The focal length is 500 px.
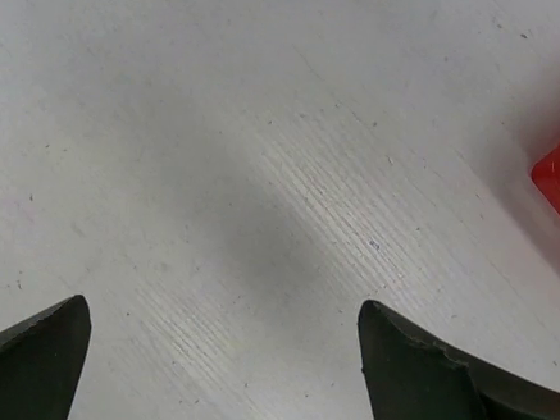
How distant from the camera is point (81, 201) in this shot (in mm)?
309

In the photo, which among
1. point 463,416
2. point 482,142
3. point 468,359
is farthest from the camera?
point 482,142

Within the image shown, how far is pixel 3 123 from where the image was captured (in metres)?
0.311

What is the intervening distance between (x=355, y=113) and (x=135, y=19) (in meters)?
0.145

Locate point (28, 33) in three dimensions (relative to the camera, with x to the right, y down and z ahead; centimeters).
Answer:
(-15.7, -11.0, 31.2)

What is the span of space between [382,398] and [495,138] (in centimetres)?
22.3

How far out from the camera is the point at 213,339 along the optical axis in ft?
1.005

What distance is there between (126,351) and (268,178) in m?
0.142

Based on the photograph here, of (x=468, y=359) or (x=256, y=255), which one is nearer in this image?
(x=468, y=359)

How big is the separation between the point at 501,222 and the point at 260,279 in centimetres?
14.6

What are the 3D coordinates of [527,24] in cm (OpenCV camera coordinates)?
(14.0, -10.5, 30.6)

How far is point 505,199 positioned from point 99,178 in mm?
245

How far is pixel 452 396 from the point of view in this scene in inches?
3.31

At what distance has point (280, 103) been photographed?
1.010 feet

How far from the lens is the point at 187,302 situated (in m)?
0.307

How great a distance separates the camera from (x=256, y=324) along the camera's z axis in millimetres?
306

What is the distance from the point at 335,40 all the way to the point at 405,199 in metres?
0.102

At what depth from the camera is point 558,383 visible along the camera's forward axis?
302 millimetres

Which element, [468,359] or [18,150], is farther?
[18,150]

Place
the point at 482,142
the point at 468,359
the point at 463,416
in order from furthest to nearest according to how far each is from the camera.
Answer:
the point at 482,142 > the point at 468,359 > the point at 463,416

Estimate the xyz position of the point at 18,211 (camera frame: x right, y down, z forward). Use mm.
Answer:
(-167, 1, 310)

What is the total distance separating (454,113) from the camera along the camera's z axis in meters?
0.306
